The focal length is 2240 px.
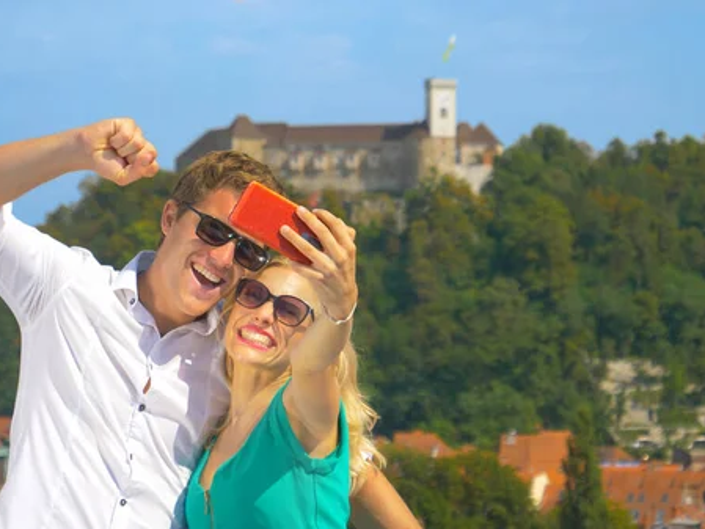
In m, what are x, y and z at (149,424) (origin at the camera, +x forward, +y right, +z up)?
(3.29, -0.30, -0.24)

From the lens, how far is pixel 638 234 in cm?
6658

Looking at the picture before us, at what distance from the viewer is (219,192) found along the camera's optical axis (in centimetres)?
333

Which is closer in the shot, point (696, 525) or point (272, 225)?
point (272, 225)

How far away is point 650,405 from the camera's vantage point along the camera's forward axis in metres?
62.1

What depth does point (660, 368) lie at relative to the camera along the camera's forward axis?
6361 cm

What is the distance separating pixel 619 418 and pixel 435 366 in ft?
18.1

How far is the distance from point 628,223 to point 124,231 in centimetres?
1518

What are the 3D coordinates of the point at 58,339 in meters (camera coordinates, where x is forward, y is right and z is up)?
(3.29, -0.43, -0.11)

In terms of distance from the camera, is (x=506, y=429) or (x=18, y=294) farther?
(x=506, y=429)

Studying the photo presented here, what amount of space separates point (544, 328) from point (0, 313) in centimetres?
1694

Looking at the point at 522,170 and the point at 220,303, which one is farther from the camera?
the point at 522,170

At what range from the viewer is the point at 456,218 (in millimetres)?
67068

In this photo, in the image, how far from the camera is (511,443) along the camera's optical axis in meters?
55.0

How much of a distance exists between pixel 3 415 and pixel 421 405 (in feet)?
44.9

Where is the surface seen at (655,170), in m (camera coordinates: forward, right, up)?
(71.45, 9.66, 3.00)

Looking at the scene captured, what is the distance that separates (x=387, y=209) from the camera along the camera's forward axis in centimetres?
6925

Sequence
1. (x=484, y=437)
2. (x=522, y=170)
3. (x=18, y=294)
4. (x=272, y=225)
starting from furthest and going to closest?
1. (x=522, y=170)
2. (x=484, y=437)
3. (x=18, y=294)
4. (x=272, y=225)

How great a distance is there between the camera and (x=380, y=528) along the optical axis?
338 centimetres

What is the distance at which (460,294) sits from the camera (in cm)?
6651

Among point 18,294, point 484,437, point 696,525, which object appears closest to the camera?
point 18,294

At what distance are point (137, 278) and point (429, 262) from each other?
6313cm

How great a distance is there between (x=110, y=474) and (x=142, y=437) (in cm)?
7
